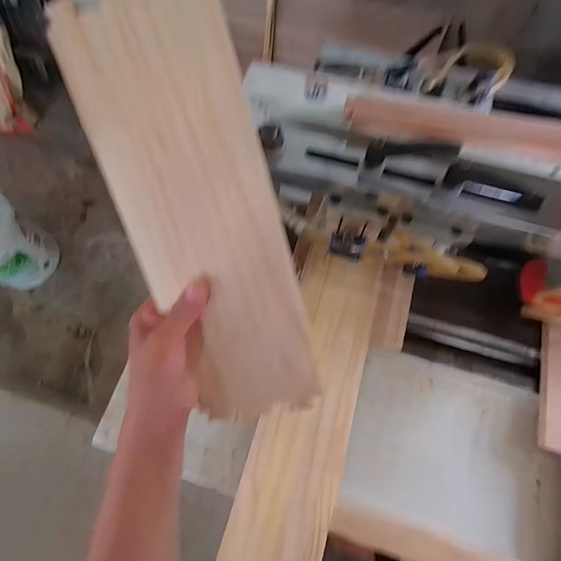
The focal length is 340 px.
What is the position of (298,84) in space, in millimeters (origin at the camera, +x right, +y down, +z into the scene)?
(23, -249, 423)

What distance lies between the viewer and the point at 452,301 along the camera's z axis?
518 mm

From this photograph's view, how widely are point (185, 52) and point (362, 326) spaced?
397 mm

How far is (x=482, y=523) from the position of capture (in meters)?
0.43

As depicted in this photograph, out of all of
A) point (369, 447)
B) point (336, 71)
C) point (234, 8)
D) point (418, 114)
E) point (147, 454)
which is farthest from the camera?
point (234, 8)

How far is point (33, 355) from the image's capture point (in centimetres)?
115.3

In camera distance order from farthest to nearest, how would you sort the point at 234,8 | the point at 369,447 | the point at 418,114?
the point at 234,8 > the point at 369,447 > the point at 418,114

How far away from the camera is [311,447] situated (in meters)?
0.45

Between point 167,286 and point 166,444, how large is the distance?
13.4 centimetres

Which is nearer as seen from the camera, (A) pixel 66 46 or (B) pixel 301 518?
(A) pixel 66 46

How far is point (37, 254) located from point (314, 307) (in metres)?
1.20

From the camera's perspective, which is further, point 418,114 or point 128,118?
point 418,114

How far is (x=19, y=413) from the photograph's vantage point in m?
1.24

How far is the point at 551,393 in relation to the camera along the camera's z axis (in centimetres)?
46.2

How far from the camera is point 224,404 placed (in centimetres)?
31.4

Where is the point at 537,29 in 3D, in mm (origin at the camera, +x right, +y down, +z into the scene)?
(962, -939, 1232)

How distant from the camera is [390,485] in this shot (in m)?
0.47

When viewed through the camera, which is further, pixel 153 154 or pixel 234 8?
pixel 234 8

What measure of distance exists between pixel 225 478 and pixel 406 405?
0.28m

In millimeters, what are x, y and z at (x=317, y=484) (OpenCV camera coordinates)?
(47, 259, 430)

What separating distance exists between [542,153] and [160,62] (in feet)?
1.34

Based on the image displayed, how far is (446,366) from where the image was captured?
19.20 inches

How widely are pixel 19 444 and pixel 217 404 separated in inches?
55.76
